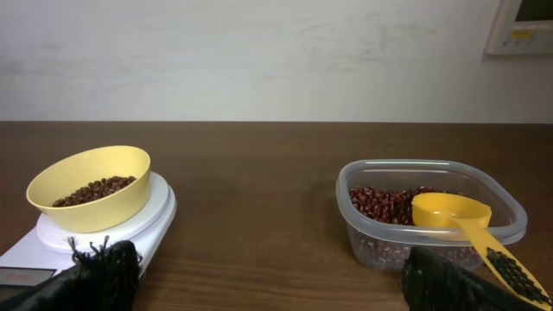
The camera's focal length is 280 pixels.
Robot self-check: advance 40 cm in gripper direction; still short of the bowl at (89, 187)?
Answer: no
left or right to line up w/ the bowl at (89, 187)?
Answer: left
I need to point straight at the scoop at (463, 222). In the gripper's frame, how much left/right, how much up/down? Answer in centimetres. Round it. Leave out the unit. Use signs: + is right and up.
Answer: [+16, -8]
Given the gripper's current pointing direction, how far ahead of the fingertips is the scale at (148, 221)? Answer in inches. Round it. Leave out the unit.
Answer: 7
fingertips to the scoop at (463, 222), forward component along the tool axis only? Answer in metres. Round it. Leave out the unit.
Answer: 0.12
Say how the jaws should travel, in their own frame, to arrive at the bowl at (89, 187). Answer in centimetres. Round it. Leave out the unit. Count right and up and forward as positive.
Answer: [-23, -11, +22]
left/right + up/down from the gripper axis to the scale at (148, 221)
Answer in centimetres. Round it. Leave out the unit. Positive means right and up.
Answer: [-14, -13]
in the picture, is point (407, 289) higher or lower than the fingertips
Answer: lower
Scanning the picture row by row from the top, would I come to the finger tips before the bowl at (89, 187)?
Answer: no
